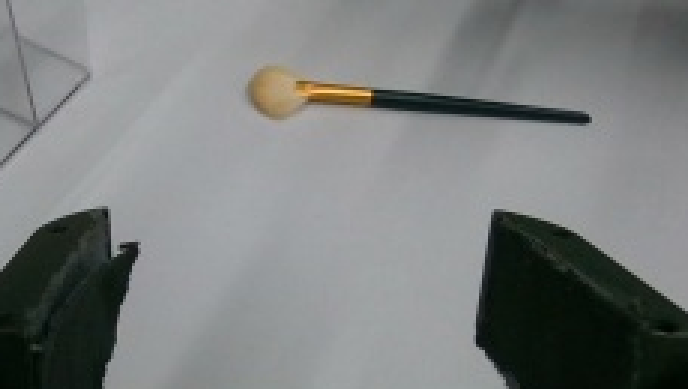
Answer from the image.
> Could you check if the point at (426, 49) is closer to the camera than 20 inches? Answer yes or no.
yes
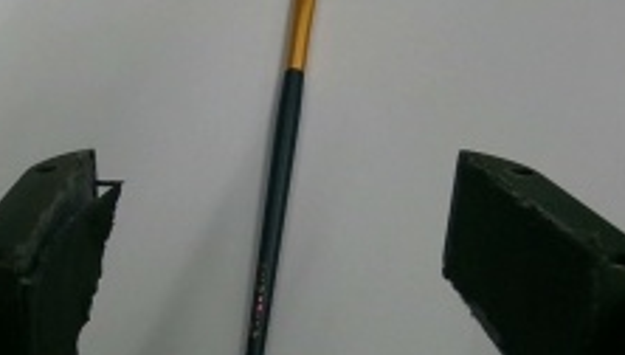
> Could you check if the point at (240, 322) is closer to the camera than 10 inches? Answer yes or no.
yes
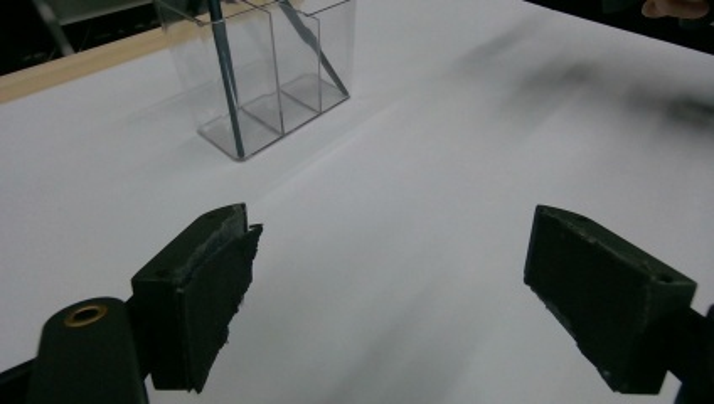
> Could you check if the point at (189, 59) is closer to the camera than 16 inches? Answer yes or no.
yes
